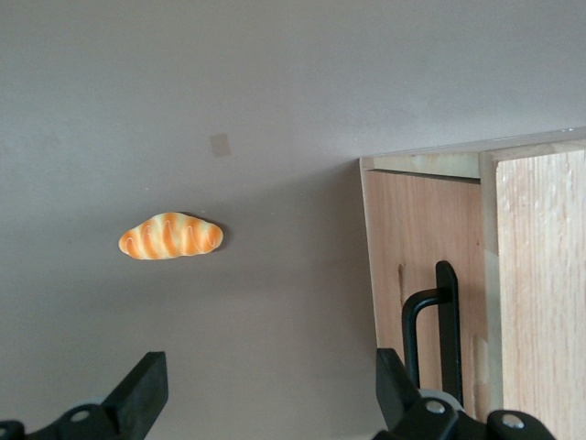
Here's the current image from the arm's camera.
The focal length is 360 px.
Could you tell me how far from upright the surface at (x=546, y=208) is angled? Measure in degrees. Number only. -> 89
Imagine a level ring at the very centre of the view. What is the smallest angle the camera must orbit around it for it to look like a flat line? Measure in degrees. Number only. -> 80
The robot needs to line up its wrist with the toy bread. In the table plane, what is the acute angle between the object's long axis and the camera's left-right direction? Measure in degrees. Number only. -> 0
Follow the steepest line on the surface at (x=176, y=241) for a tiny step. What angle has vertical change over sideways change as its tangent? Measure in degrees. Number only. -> 13
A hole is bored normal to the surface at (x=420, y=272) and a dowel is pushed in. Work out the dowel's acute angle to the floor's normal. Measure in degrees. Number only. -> 90
